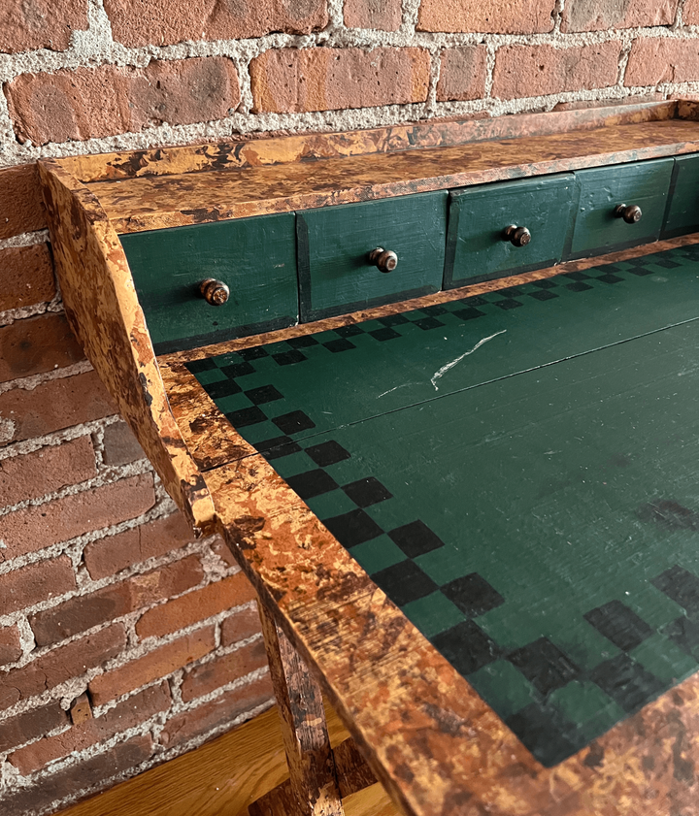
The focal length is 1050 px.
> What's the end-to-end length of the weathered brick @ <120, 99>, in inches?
7.4
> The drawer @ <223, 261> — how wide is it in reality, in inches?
5.0
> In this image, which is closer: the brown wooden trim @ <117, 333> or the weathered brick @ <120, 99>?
brown wooden trim
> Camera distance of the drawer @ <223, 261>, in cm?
81.8
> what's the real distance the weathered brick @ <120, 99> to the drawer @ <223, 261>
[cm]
17.1
